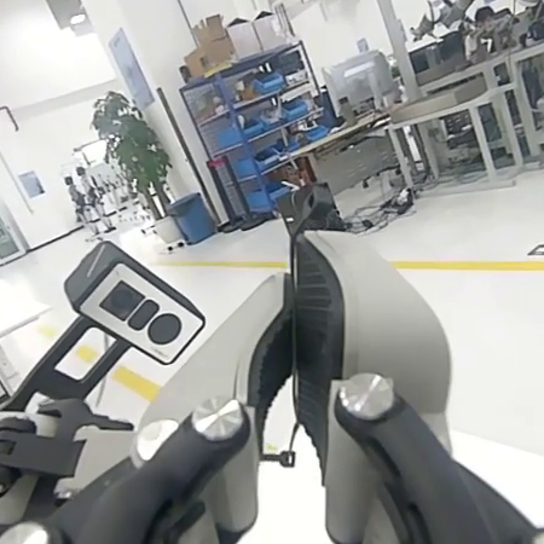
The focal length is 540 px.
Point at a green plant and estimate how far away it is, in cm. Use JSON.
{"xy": [133, 148], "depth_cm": 559.0}
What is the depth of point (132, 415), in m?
2.63
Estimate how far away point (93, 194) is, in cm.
680.3
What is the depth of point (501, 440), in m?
1.57
